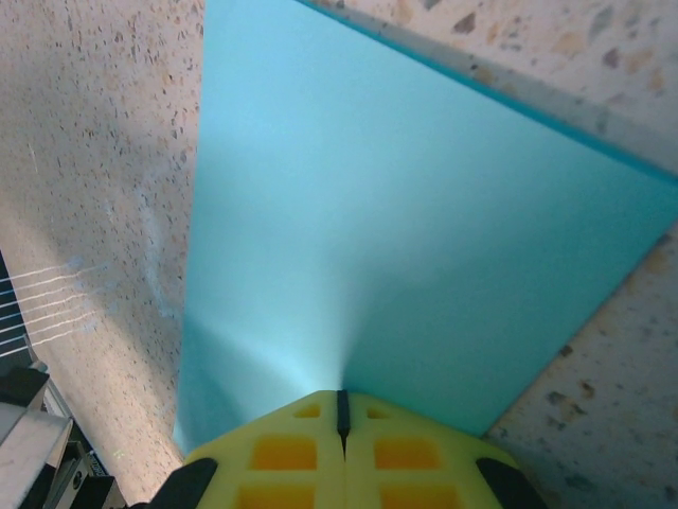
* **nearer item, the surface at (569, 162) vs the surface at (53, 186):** The surface at (569, 162).
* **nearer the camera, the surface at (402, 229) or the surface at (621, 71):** The surface at (621, 71).
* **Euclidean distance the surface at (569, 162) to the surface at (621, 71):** 0.011 m.
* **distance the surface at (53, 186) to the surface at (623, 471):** 0.282 m.
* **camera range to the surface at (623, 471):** 0.055 m.
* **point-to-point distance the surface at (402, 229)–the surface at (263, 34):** 0.048 m.
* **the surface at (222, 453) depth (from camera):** 0.063 m.
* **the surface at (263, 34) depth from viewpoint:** 0.081 m.
